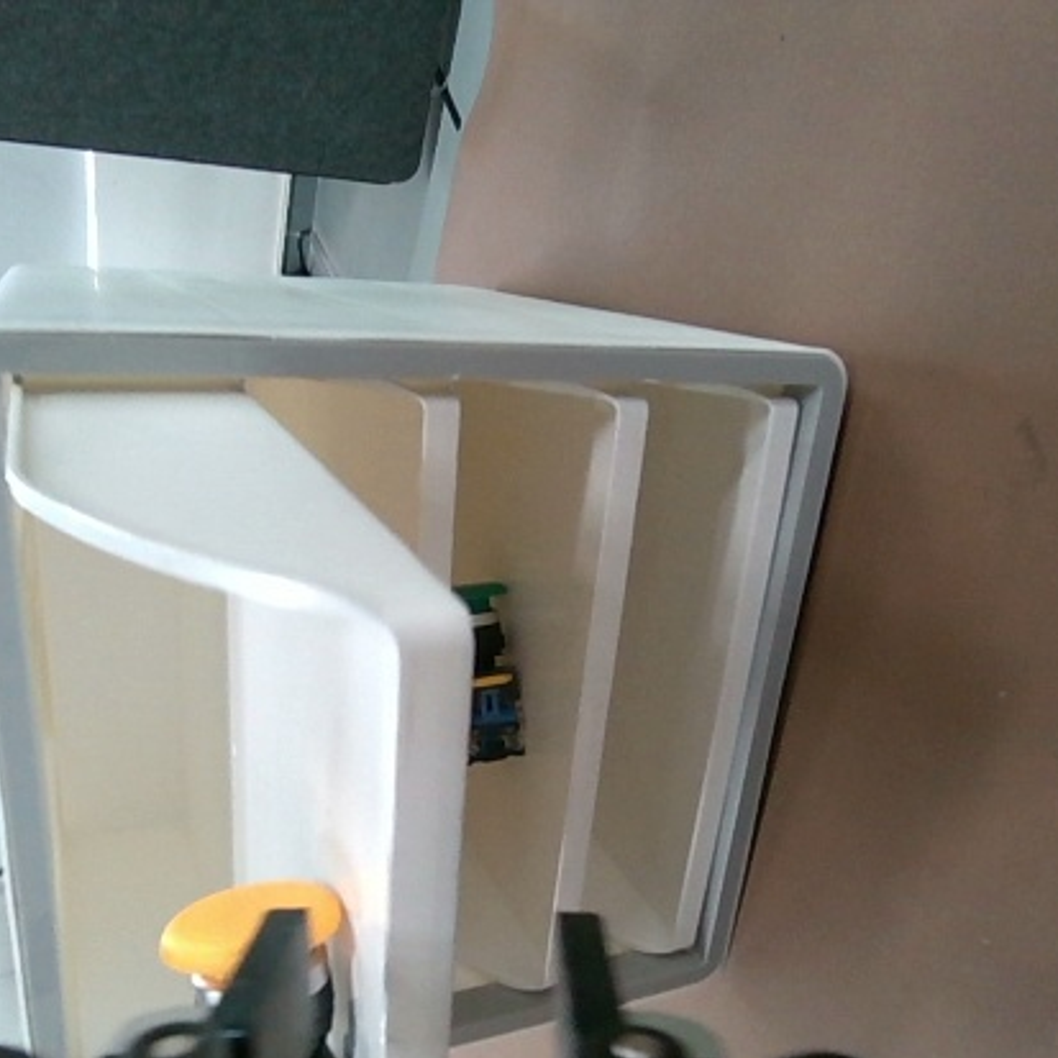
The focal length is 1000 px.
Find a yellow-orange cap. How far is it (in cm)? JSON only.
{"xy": [211, 933], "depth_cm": 17.9}
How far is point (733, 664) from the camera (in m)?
0.396
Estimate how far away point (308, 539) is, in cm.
17.9
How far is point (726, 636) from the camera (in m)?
0.394
